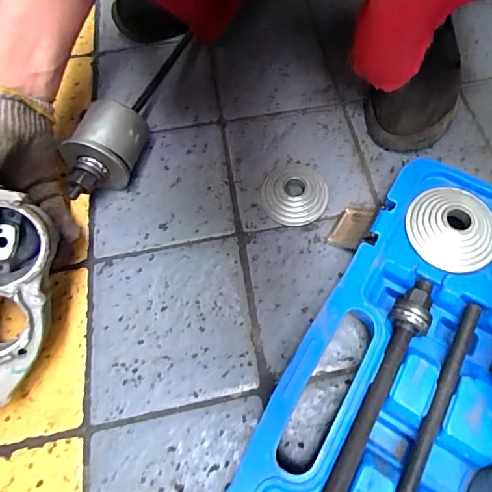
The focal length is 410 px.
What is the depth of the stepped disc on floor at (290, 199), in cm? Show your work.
Endpoints: (260, 195), (328, 195)
True size ~ 7.6 cm
Size in the image = 328 - 260 = 68 px
Distance = focal length * true size / size in the image = 410 * 7.6 / 68 = 45.8 cm
